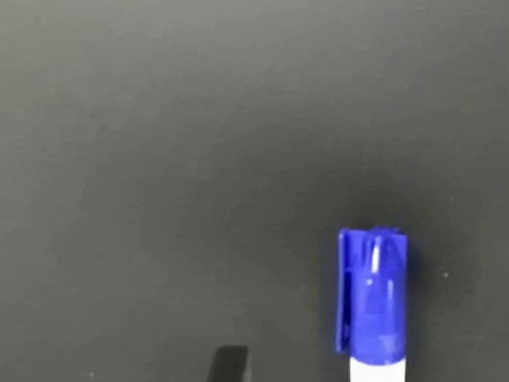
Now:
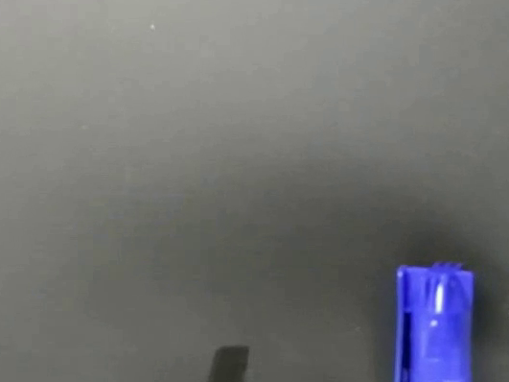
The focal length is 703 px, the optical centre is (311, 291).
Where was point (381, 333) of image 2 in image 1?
[326, 291]
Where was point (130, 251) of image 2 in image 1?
[94, 208]
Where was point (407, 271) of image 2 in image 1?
[348, 233]
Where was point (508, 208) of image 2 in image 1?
[444, 177]
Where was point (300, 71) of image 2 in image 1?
[251, 42]
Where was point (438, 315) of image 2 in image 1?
[374, 274]
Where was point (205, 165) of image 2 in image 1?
[163, 129]
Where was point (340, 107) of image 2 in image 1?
[289, 78]
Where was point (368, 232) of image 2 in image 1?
[314, 196]
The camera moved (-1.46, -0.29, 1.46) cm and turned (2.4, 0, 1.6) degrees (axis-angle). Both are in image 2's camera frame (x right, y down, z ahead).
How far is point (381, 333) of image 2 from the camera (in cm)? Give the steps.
Match in image 1: (326, 291)
Lens distortion: small
With the camera's turn undone = (326, 291) rotated by (-2.4, 0, -1.6) degrees = (326, 320)
Shift in x = 326 − 381 = -55 px
Pixels from centre = 326 − 311 = 15 px
Depth = (focal length × move right − pixels from centre × move ahead) ÷ shift = (703 × (-1.46) − 15 × 1.46) ÷ (-55) = (-1026.38 − 21.9) ÷ (-55) = -1048.28 ÷ (-55) = 19.1 cm
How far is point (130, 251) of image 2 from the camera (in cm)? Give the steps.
Match in image 1: (94, 208)
Lens distortion: small
With the camera's turn undone = (94, 208) rotated by (-2.4, 0, -1.6) degrees = (93, 244)
Shift in x = 93 − 130 = -37 px
Pixels from centre = 93 − 311 = -218 px
Depth = (focal length × move right − pixels from centre × move ahead) ÷ shift = (703 × (-1.46) − (-218) × 1.46) ÷ (-37) = (-1026.38 − (-318.28)) ÷ (-37) = -708.1 ÷ (-37) = 19.1 cm
